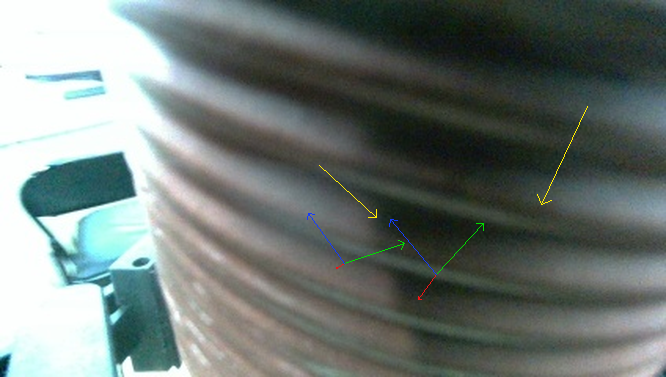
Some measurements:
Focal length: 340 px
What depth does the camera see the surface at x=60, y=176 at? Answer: 31 in
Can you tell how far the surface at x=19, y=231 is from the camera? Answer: 44 in
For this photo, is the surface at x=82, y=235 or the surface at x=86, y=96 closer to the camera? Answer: The surface at x=82, y=235
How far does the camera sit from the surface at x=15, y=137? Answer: 44 in
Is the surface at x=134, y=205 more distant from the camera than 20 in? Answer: Yes
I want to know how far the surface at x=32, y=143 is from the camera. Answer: 45 in
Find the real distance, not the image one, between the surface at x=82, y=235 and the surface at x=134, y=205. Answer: 8 in
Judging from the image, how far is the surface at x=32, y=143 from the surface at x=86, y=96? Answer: 12 in
